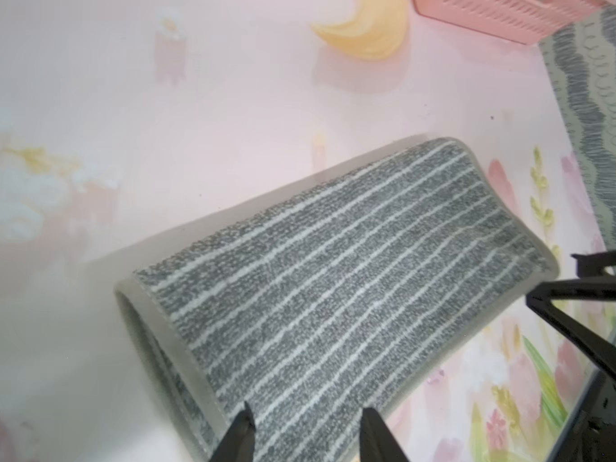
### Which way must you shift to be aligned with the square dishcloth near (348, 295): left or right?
right

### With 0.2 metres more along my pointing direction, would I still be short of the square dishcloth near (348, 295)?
no

